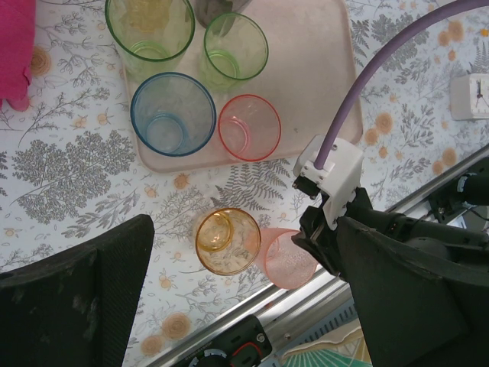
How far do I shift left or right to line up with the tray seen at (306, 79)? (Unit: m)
right 0.103 meters
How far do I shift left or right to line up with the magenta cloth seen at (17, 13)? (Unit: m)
left 0.251 meters
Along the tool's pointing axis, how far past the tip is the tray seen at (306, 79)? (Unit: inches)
14.8 inches
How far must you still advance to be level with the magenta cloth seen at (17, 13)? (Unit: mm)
270 millimeters
